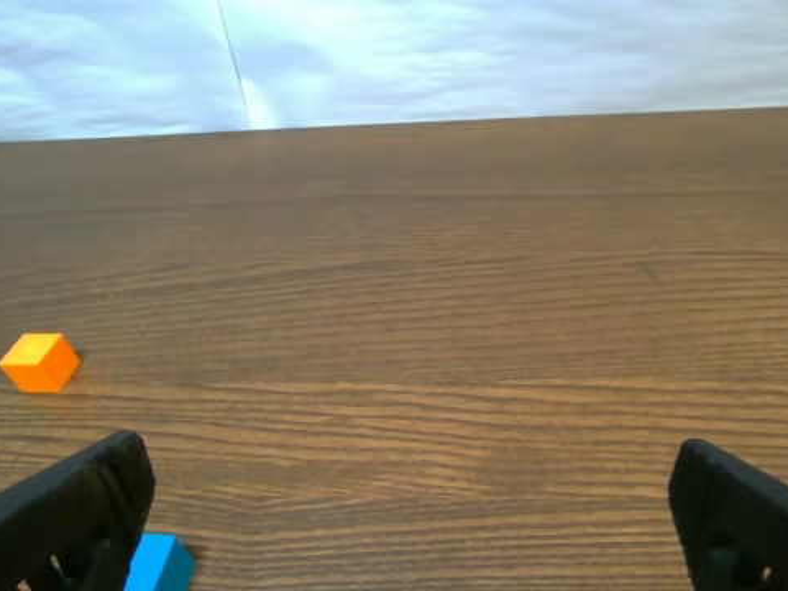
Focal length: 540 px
(1) does the gripper need to shift left to line up with the orange cube near (41, 361)
Solution: Yes
(2) In the gripper's own coordinates, how far up or down is the blue cube near (156, 563) from its approach axis? Answer in a sentence.
Solution: Nudge it 123 millimeters down.
(3) how far left or right do the fingers have to go to be in line with the blue cube near (156, 563)
Tell me briefly.
Solution: Just about 104 millimeters left.
(4) Give me the range from the camera to the orange cube near (41, 361). Tell me briefly.
Solution: 321 millimeters or so.
